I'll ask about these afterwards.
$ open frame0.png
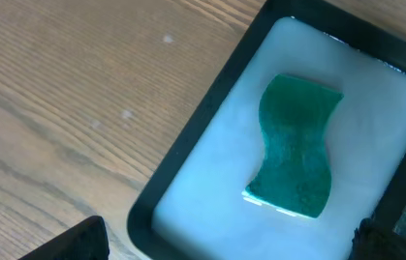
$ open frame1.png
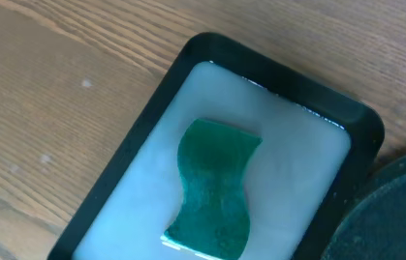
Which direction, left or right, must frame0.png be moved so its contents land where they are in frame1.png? left
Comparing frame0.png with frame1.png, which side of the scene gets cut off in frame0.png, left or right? right
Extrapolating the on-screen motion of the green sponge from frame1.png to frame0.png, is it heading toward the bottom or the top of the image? the top
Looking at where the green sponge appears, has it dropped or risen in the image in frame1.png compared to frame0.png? dropped
